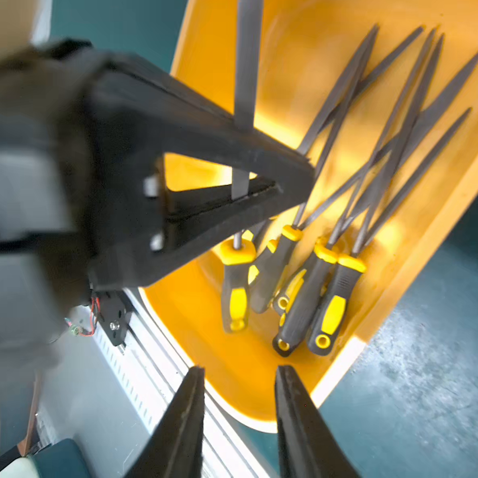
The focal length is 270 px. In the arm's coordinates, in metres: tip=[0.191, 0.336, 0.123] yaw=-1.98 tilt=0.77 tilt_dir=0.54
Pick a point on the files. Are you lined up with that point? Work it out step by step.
Files: pixel (299, 301)
Going straight down, the gripper lands at: (322, 314)
Error right in the picture ≈ -0.016 m
Error up in the picture ≈ 0.006 m
Picture right, in the arm's axes = (cos(yaw), sin(yaw)) = (cos(-1.98), sin(-1.98)) = (-0.398, -0.917)
Picture up, in the arm's axes = (-sin(yaw), cos(yaw)) = (0.917, -0.398)
Move = error right × picture right + error up × picture up = -0.016 × (-0.398, -0.917) + 0.006 × (0.917, -0.398) = (0.012, 0.012) m
Goal = tip + move = (0.191, 0.336) + (0.012, 0.012) = (0.203, 0.348) m
Length of the move = √(0.012² + 0.012²) = 0.017 m
Lined up (within 0.02 m)? 0.017 < 0.02, so yes
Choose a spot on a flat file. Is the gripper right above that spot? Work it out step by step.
Flat file: pixel (242, 58)
Going straight down, the gripper lands at: (322, 314)
Error right in the picture ≈ 0.010 m (measured parallel to the ground, though from here the point appears left of the landing spot)
Error up in the picture ≈ 0.099 m
Picture right, in the arm's axes = (cos(yaw), sin(yaw)) = (cos(-1.98), sin(-1.98)) = (-0.398, -0.917)
Picture up, in the arm's axes = (-sin(yaw), cos(yaw)) = (0.917, -0.398)
Move = error right × picture right + error up × picture up = 0.010 × (-0.398, -0.917) + 0.099 × (0.917, -0.398) = (0.087, -0.049) m
Goal = tip + move = (0.191, 0.336) + (0.087, -0.049) = (0.278, 0.287) m
Length of the move = √(0.087² + (-0.049)²) = 0.100 m
Lined up (within 0.02 m)? 0.100 ≥ 0.02, so no
